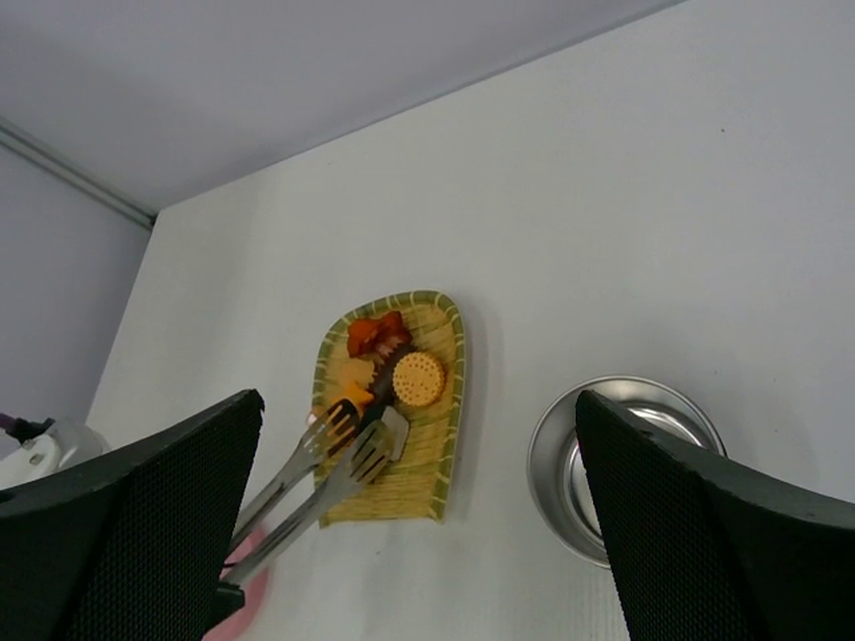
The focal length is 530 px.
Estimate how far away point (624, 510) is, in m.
0.113
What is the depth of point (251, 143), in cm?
80.1
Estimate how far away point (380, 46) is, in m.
0.632
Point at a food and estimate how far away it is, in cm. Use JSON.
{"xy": [417, 378], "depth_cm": 46.3}
